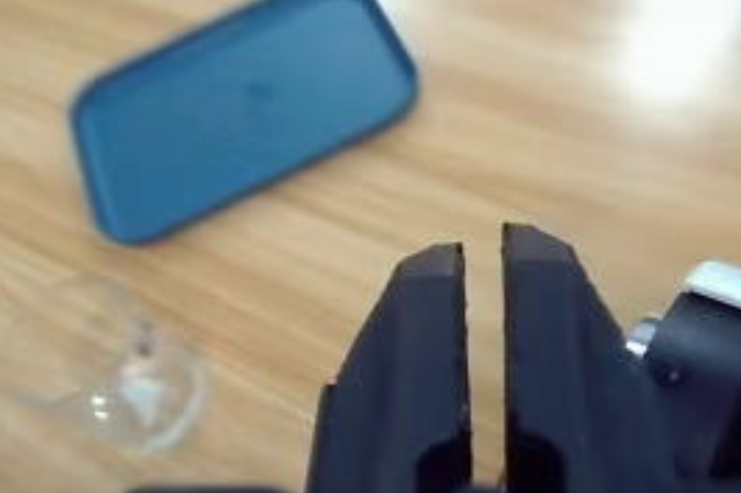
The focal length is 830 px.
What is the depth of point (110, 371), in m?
0.491
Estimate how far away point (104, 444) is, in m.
0.475
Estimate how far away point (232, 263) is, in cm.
51.7
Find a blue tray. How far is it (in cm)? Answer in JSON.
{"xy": [299, 73], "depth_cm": 58.3}
